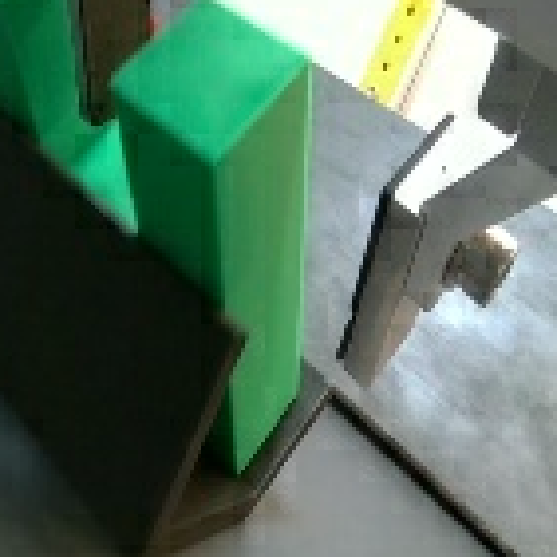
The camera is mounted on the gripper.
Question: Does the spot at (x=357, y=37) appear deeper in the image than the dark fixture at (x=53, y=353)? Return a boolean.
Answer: true

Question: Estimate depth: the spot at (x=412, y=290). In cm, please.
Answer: about 11.1 cm

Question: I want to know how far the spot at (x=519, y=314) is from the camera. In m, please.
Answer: about 0.404 m

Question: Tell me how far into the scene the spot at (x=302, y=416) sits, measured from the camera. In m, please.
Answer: about 0.202 m

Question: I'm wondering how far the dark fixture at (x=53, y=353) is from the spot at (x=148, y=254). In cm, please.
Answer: about 3.5 cm

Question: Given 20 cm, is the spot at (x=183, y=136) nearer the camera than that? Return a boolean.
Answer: true

